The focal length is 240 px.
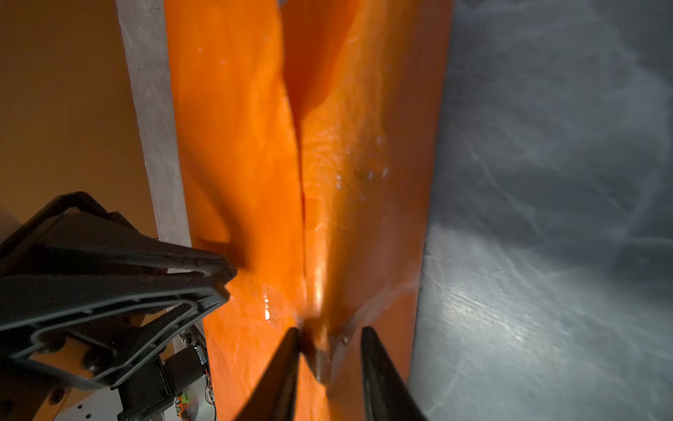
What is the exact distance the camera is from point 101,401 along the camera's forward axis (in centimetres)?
36.7

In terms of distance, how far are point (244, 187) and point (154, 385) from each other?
527 mm

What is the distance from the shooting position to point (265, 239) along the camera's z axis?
10.5 centimetres

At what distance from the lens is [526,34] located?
91 millimetres

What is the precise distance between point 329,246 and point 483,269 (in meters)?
0.08

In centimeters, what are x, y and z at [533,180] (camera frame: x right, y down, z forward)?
(8.5, -1.0, 9.7)

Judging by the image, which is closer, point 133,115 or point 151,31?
point 151,31

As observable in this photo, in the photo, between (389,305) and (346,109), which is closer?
(346,109)

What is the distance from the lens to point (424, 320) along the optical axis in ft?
0.47

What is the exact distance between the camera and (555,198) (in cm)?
9.4

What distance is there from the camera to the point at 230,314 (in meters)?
0.15

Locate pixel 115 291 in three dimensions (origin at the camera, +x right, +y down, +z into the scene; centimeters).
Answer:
(-8.8, 3.3, 9.7)

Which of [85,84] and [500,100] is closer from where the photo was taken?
[500,100]

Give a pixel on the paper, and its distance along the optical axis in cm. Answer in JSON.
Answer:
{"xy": [346, 164], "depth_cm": 7.3}

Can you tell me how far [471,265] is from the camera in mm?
119

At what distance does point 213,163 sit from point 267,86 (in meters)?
0.06

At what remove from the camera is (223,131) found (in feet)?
0.34
